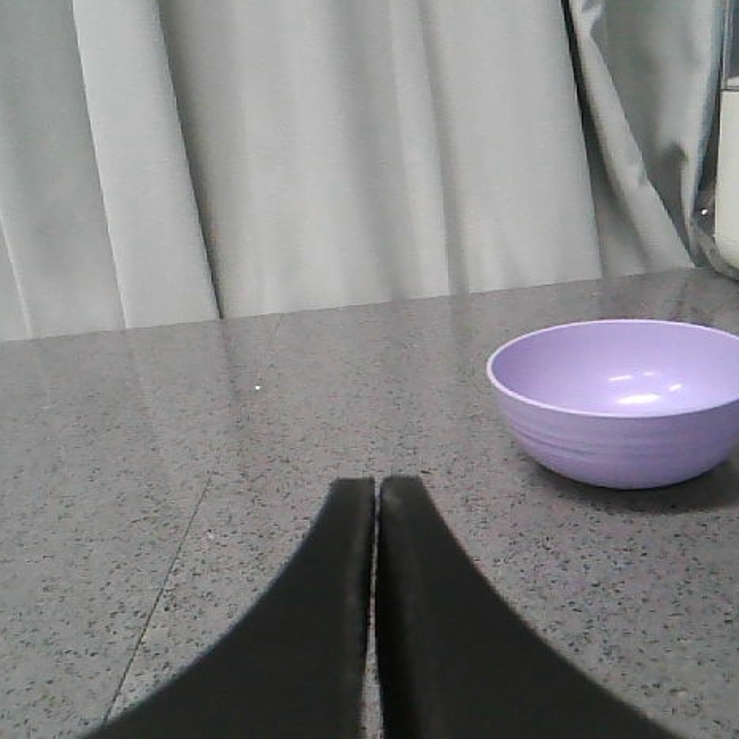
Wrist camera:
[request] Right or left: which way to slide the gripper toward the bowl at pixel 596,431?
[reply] Right
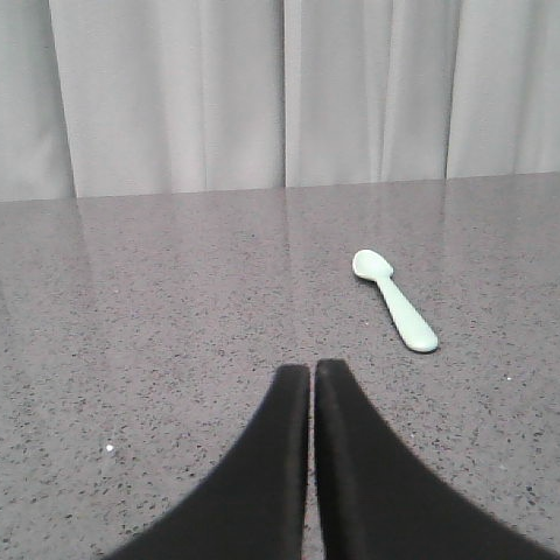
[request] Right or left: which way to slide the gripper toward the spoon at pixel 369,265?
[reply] Right
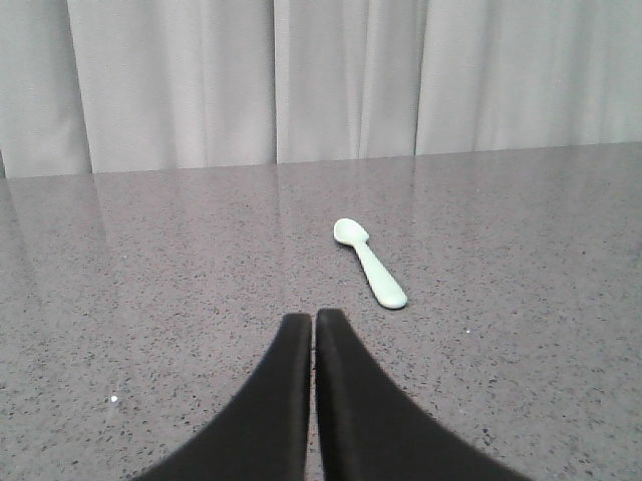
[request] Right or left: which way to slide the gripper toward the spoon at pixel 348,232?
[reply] Right
